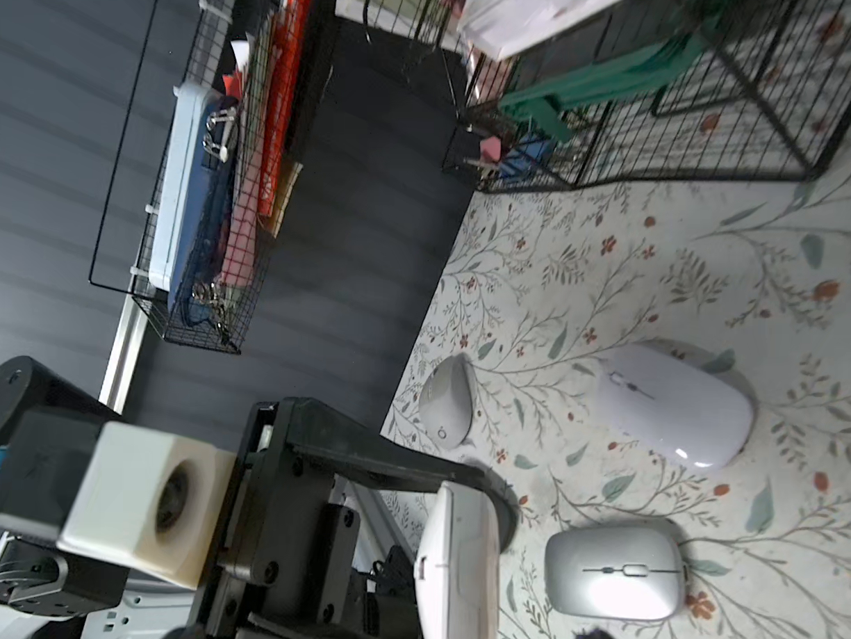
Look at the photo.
**Question:** Compute the real length of the silver mouse at <613, 567>.
Options: 9.9 centimetres | 18.8 centimetres
**Answer:** 9.9 centimetres

**Question:** How much is the distance from the white mouse at <659, 400> to the silver mouse at <613, 567>?
Options: 2.5 centimetres | 5.2 centimetres | 10.9 centimetres
**Answer:** 10.9 centimetres

